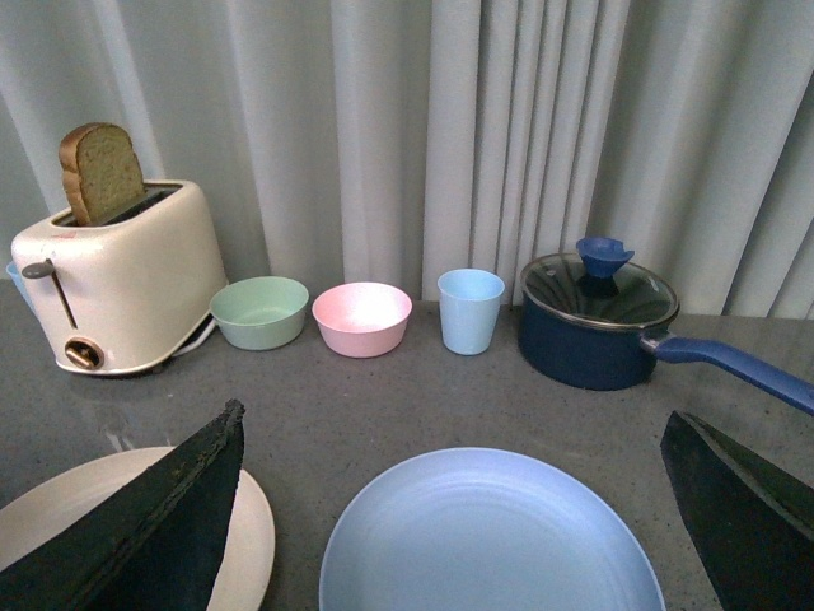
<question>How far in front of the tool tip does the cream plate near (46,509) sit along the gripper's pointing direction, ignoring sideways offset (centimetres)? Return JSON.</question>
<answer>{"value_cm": 17.8}</answer>
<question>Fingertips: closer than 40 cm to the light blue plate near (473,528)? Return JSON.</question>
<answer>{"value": true}</answer>
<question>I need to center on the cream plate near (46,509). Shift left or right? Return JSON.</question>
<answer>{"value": "left"}</answer>
